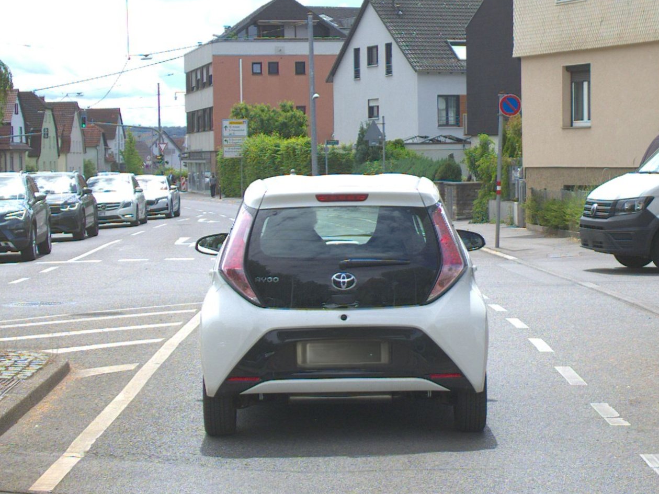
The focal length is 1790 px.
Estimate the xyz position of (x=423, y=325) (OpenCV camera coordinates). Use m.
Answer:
(0.49, 0.41, 9.44)

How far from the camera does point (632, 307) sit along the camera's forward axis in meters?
19.7

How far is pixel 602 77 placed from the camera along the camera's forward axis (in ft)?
129

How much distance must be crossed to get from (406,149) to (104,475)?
2679 inches

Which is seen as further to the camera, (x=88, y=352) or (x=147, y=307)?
(x=147, y=307)

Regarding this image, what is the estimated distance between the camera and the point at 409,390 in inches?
372

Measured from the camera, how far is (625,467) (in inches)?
361

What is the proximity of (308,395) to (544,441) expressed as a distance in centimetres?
148

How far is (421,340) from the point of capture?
31.0ft

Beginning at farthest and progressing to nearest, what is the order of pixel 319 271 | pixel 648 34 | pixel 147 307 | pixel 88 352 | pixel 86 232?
pixel 86 232 → pixel 648 34 → pixel 147 307 → pixel 88 352 → pixel 319 271

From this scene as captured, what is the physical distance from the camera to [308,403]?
9.44 m

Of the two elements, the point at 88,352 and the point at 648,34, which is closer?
the point at 88,352

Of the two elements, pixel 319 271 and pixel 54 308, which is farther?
pixel 54 308

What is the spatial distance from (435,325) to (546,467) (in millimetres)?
929

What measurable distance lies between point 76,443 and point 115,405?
1.50 metres

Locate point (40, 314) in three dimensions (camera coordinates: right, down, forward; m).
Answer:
(-3.08, 0.72, 19.15)

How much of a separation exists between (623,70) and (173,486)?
30.3 m

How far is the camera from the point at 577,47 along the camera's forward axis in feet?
129

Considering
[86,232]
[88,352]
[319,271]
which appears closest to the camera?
[319,271]

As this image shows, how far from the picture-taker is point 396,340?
9437mm

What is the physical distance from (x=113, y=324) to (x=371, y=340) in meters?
8.49

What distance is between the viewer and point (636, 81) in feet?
123

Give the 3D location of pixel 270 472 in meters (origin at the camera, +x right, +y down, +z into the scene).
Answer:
(-0.30, 1.15, 9.25)
